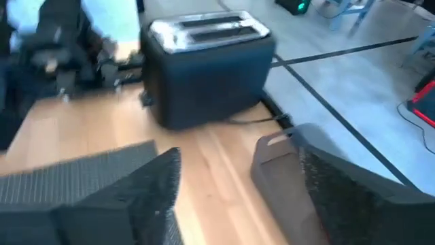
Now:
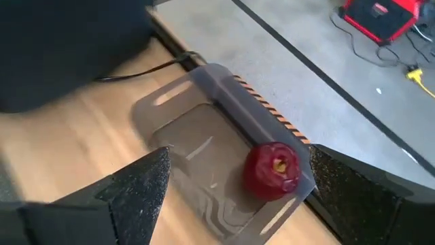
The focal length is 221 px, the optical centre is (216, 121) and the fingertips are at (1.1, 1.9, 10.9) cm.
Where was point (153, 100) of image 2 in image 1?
[270, 140]
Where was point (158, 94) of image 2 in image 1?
[269, 137]
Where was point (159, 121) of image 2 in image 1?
[265, 156]
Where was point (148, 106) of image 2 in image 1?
[264, 144]
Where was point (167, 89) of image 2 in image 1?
[273, 136]
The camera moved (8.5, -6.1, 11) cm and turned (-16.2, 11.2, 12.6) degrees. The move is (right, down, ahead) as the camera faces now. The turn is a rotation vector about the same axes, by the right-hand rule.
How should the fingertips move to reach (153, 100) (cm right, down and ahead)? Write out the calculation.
In image 1: (270, 140)
Lens distortion: small
Without the rotation = (270, 140) rotated by (16.2, -11.2, -12.6) degrees = (222, 70)
Disparity in x = 222 - 153 = 69 px
Pixels from centre = 222 - 216 = 6 px
Depth = (focal length · move right - pixels from centre · move ahead) / disparity = (221 · 8.5 - 6 · 11) / 69 = (1878.5 - 66) / 69 = 1812.5 / 69 = 26.3 cm
Right of the camera = (x - centre x) · depth / focal length = (153 - 216) · 26.3 / 221 = -7.5 cm
Down from the camera = (y - centre y) · depth / focal length = (100 - 121) · 26.3 / 221 = -2.5 cm
From the fingertips = (right, down, depth) - fingertips = (-7.5, -2.5, 26.3) - (1.1, 1.9, 10.9) = (-8.6, -4.4, 15.4) cm
Is that point where the fingertips would close? no
